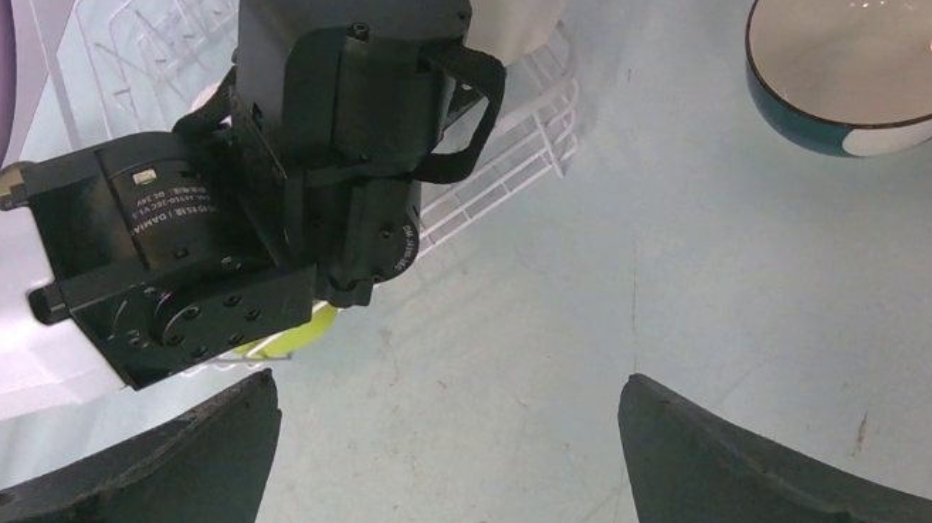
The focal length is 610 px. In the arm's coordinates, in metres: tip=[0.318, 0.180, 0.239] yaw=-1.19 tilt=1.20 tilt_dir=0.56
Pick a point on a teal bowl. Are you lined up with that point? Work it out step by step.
Teal bowl: at (880, 53)
Where the gripper would land, going straight down: (611, 442)
Gap right in the picture ≈ 0.160 m
Gap up in the picture ≈ 0.200 m
Picture right, in the arm's axes = (cos(yaw), sin(yaw)) = (cos(-1.19), sin(-1.19)) = (0.372, -0.928)
Picture up, in the arm's axes = (-sin(yaw), cos(yaw)) = (0.928, 0.372)
Move = gap right * picture right + gap up * picture up = 0.160 * (0.372, -0.928) + 0.200 * (0.928, 0.372) = (0.245, -0.074) m
Goal = tip + move = (0.318, 0.180) + (0.245, -0.074) = (0.563, 0.106) m
Distance to move = sqrt(0.245^2 + (-0.074)^2) = 0.256 m
Lined up (within 0.02 m)? 0.256 >= 0.02, so no
